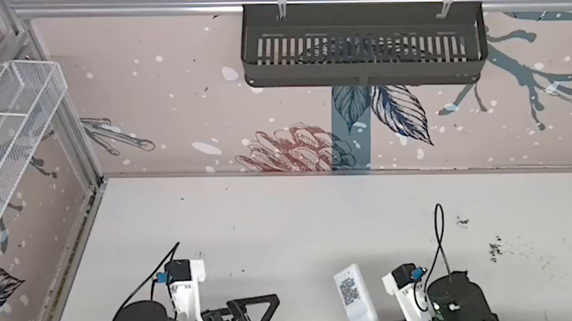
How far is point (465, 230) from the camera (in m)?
1.15
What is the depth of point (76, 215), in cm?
125.8
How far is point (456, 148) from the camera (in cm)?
124.0
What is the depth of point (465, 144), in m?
1.24
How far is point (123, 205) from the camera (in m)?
1.22
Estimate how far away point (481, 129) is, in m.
1.22
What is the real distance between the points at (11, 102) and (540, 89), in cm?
100.0
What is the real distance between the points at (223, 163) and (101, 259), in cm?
34.4
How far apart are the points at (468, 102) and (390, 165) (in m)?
0.23
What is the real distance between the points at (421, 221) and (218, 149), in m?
0.48
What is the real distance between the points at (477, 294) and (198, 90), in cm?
73.7
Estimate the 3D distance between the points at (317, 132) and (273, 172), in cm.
15.3
